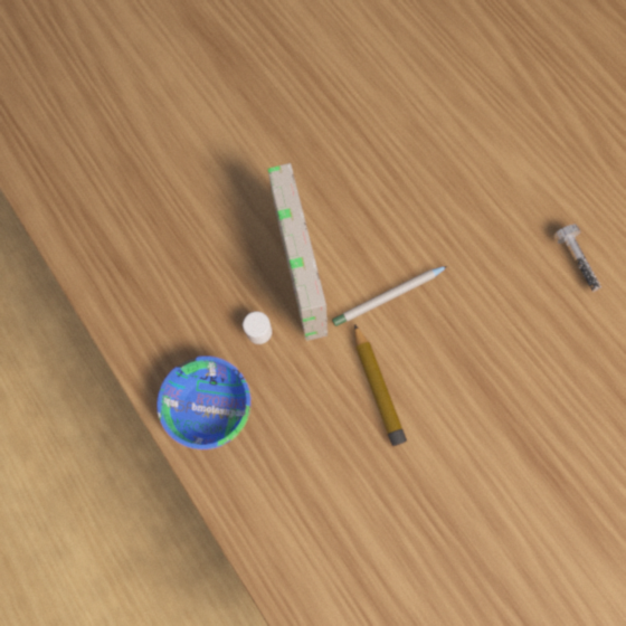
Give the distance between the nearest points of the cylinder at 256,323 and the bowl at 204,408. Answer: 4.0 cm
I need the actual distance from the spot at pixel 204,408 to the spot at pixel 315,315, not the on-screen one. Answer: 16.9 cm
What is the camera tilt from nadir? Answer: 17 degrees
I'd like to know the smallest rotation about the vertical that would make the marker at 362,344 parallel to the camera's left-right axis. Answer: 71 degrees
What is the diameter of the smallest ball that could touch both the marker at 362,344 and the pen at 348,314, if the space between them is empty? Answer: 0.8 cm
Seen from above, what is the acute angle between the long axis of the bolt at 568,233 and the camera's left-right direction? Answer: 69 degrees
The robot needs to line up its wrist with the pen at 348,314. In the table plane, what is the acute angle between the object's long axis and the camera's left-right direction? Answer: 27 degrees
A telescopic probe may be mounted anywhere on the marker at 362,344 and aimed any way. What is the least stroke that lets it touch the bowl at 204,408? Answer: 12.8 cm
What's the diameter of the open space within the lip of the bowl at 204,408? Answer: 9.0 cm
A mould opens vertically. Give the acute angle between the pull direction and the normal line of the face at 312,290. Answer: 0 degrees
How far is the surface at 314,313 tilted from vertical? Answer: 1 degree
